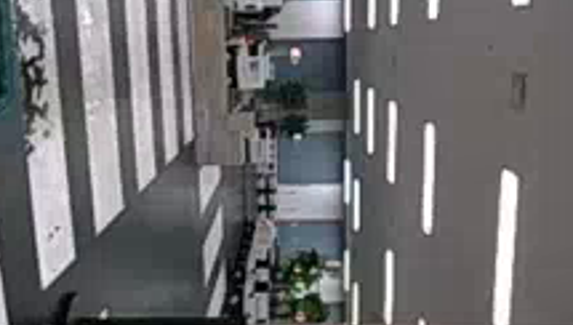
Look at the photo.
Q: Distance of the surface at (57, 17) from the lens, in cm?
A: 271.8 cm.
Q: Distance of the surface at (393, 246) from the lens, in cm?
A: 844.2 cm.
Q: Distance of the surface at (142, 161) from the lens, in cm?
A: 423.0 cm.
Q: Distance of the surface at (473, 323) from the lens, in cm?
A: 506.8 cm.
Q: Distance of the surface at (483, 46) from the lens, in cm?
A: 477.5 cm.
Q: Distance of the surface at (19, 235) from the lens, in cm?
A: 230.1 cm.
